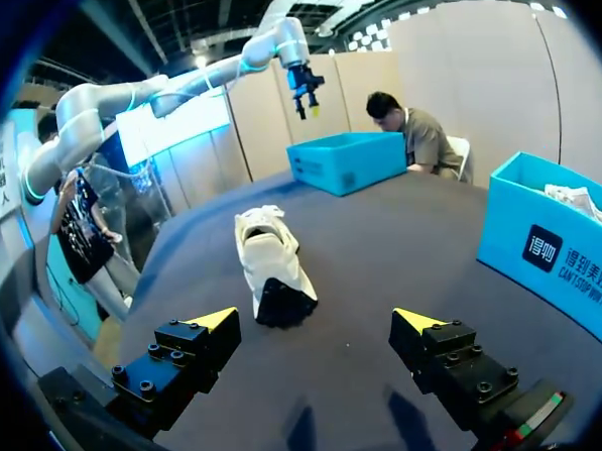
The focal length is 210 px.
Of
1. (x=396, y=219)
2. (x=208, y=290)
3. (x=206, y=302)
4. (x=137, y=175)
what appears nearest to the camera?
(x=206, y=302)

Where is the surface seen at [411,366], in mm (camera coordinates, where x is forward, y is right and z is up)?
(71, 49, -64)

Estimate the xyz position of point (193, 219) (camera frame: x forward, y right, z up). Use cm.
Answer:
(79.7, -44.5, 2.9)

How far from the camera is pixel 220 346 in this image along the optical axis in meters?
0.087

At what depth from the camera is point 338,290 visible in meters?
0.297

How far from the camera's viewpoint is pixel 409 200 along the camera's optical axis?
0.482 m

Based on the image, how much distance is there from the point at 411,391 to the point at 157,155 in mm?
2472

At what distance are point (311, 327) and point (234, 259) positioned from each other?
25.3 cm

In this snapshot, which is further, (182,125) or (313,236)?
(182,125)

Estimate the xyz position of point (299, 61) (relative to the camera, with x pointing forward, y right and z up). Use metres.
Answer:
(0.521, -0.014, 0.516)

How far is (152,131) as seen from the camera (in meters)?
1.409

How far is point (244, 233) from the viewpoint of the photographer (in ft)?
0.984

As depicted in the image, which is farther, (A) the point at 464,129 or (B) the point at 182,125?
(B) the point at 182,125

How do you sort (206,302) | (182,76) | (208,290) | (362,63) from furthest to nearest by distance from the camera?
(362,63) → (182,76) → (208,290) → (206,302)

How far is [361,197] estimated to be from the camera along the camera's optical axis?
1.847 feet

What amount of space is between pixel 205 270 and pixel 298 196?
0.384 metres

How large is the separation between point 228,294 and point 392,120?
1.256 m

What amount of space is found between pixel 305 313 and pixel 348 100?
274.9cm

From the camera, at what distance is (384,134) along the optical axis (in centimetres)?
68.4

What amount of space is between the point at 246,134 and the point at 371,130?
1589mm

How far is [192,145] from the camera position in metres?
1.799

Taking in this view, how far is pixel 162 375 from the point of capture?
0.149ft
